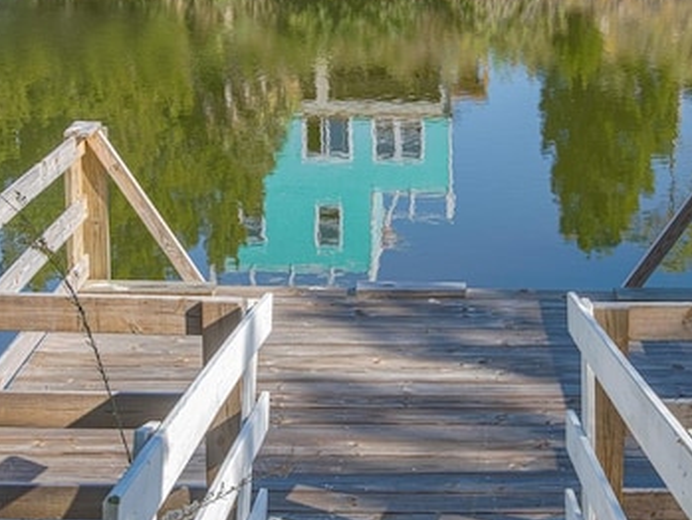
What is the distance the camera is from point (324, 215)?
15633 mm

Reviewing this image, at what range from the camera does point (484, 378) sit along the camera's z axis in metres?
7.59

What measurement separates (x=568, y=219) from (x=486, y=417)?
22.6 feet

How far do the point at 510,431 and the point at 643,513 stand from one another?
54.8 inches

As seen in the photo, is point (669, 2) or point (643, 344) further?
point (669, 2)

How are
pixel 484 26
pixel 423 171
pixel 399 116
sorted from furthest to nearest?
pixel 484 26, pixel 399 116, pixel 423 171

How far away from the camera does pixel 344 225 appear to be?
15640 millimetres

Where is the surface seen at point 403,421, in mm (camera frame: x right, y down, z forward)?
(263, 740, 7038)

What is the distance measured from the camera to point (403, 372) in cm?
768

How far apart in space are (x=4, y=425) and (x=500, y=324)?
355 centimetres

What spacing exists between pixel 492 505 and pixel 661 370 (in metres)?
2.02

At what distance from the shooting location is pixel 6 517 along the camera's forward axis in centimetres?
566

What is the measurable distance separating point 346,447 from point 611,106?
536 inches

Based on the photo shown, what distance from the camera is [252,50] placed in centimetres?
2438

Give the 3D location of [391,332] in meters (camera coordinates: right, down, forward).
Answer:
(0.25, 0.39, 8.31)

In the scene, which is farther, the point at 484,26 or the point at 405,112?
the point at 484,26

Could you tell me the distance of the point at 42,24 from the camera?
90.6 feet

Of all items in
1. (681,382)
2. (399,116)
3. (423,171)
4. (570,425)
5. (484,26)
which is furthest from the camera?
(484,26)

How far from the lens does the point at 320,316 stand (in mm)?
8582

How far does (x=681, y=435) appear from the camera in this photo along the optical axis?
337 centimetres

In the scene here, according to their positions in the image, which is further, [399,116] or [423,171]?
[399,116]

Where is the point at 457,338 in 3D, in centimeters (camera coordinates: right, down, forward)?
(59, 42, 823)

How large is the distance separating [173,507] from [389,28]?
75.6 ft
